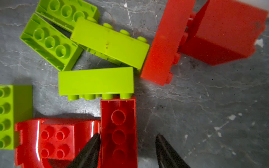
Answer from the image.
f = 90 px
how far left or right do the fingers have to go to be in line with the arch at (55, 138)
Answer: About 7.3cm left, I think.
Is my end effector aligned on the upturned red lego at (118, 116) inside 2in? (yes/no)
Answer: Yes.
